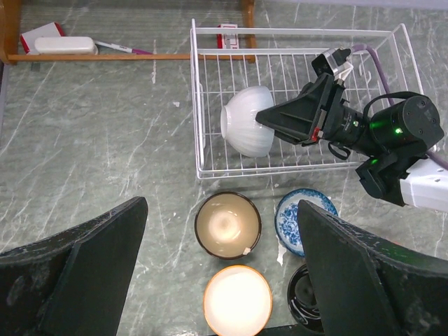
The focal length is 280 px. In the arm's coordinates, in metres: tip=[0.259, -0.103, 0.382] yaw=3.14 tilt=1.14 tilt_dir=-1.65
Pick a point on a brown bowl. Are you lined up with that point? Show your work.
Brown bowl: at (227, 222)
Going straight down, the gripper lands at: (197, 231)
Gap right in the image: about 0.058 m
Gap up in the image: about 0.020 m
Image right, in the arm's axes = (cos(yaw), sin(yaw)) = (cos(3.14), sin(3.14)) = (-1.000, 0.002)
Image up, in the arm's axes = (-sin(yaw), cos(yaw)) = (-0.002, -1.000)
Move = gap right * image right + gap up * image up = 0.058 * (-1.000, 0.002) + 0.020 * (-0.002, -1.000) = (-0.058, -0.020) m
New position = tip + move = (0.259, -0.103) + (-0.058, -0.020) = (0.201, -0.123) m
Distance to move = sqrt((-0.058)^2 + (-0.020)^2) = 0.061 m
Lined up (within 0.02 m)? 0.061 >= 0.02, so no
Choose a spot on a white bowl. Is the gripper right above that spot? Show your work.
White bowl: at (250, 138)
Going straight down, the gripper lands at: (197, 231)
Gap right in the image: about 0.072 m
Gap up in the image: about 0.133 m
Image right, in the arm's axes = (cos(yaw), sin(yaw)) = (cos(3.14), sin(3.14)) = (-1.000, 0.002)
Image up, in the arm's axes = (-sin(yaw), cos(yaw)) = (-0.002, -1.000)
Move = gap right * image right + gap up * image up = 0.072 * (-1.000, 0.002) + 0.133 * (-0.002, -1.000) = (-0.072, -0.133) m
New position = tip + move = (0.259, -0.103) + (-0.072, -0.133) = (0.187, -0.236) m
Distance to move = sqrt((-0.072)^2 + (-0.133)^2) = 0.151 m
Lined up (within 0.02 m)? 0.151 >= 0.02, so no
